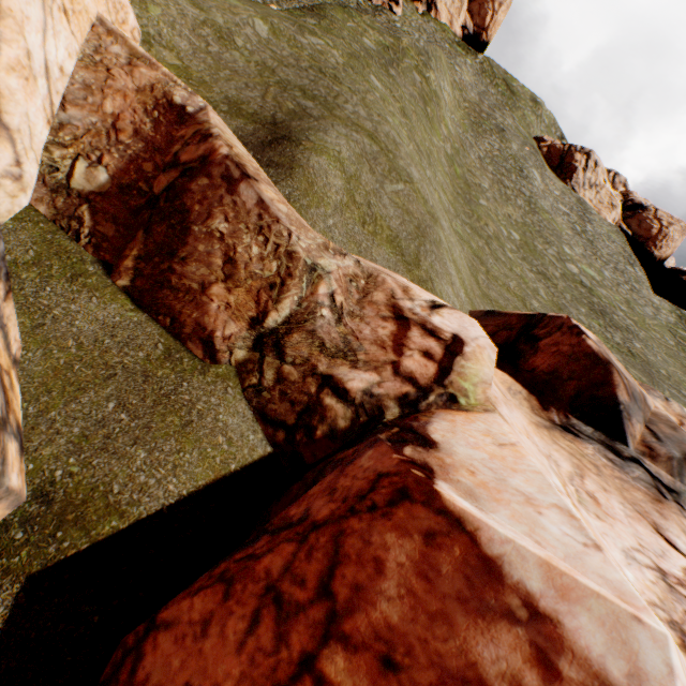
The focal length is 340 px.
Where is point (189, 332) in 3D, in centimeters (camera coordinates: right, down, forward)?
(-284, -19, 632)

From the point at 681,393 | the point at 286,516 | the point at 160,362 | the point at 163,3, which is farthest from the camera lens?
the point at 681,393

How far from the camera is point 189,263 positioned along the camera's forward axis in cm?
655

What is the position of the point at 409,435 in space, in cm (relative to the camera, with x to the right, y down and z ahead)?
(98, 136, 504)

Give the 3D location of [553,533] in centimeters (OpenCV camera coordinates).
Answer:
(207, 187, 337)

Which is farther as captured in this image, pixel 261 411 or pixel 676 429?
pixel 676 429

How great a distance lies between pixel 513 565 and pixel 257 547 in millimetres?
2595

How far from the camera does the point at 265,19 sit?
15359 millimetres

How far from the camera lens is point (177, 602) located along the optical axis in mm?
3621

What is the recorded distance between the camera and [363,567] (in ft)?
10.1

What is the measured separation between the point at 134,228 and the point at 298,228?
3.34m

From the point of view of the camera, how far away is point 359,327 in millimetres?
6984

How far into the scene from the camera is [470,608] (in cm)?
273

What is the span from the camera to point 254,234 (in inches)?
269

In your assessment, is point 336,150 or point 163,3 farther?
point 163,3

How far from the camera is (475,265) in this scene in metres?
17.8

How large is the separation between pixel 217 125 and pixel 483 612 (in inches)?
383

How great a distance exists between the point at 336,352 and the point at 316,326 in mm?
622

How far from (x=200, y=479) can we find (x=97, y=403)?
203 cm

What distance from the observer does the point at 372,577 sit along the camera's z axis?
3.01 m

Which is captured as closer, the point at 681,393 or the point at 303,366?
the point at 303,366

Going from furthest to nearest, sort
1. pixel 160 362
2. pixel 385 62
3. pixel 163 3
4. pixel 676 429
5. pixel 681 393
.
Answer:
pixel 385 62 → pixel 681 393 → pixel 163 3 → pixel 676 429 → pixel 160 362

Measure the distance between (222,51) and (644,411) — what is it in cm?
1883
